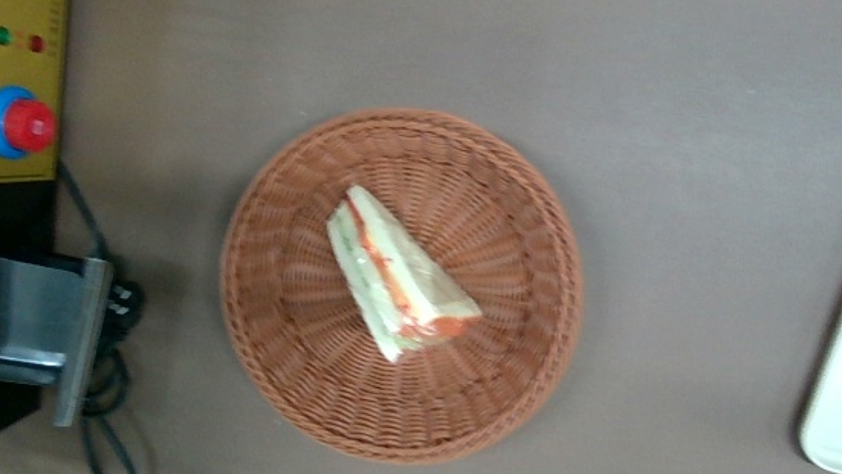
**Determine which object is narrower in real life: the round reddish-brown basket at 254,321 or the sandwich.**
The sandwich.

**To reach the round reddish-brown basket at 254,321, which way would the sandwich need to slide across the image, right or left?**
Left.

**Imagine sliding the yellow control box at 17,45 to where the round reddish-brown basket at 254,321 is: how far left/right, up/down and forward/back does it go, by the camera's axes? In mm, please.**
Right 175 millimeters, then down 222 millimeters, then forward 42 millimeters.

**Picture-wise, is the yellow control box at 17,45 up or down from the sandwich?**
Up.

